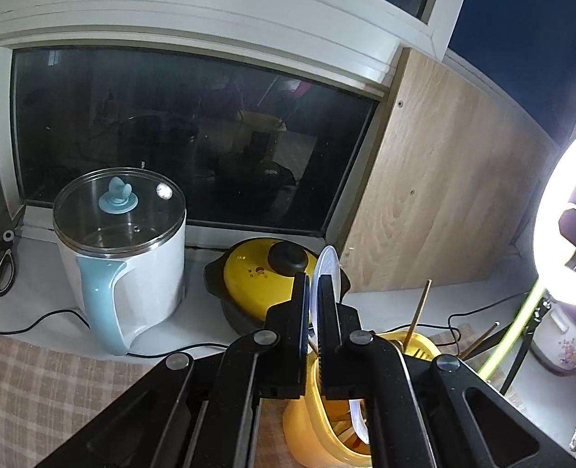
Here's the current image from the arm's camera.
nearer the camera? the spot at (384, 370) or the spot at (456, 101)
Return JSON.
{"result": "spot at (384, 370)"}
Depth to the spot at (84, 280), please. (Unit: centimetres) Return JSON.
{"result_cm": 20.8}
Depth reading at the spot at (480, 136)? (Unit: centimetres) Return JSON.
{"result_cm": 39.3}
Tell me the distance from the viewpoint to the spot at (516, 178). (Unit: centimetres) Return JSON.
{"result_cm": 48.1}
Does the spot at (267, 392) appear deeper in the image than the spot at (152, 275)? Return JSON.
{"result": false}
